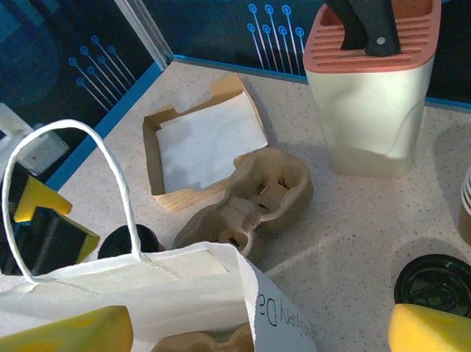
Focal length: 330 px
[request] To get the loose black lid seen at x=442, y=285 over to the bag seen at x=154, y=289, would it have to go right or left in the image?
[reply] left
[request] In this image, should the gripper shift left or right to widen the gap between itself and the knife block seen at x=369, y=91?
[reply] left
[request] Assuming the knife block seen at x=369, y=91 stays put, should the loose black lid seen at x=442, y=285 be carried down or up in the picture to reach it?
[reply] up
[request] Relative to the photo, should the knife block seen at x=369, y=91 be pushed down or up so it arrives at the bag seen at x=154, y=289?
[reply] down
